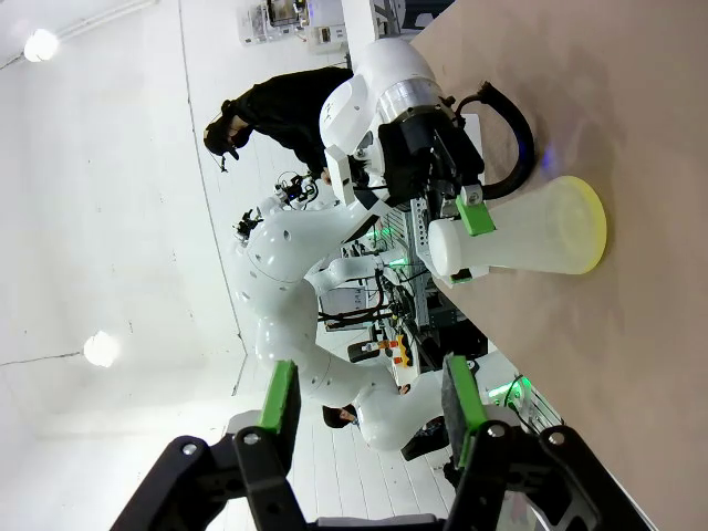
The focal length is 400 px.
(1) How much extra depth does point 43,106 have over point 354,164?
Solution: 2.68 m
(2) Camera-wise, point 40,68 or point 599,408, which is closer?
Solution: point 599,408
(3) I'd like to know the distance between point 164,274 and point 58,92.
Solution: 2.43 m
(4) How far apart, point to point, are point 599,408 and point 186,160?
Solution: 4.11 m
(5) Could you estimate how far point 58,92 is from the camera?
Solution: 3.10 m
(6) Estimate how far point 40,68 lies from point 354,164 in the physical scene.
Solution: 4.75 m
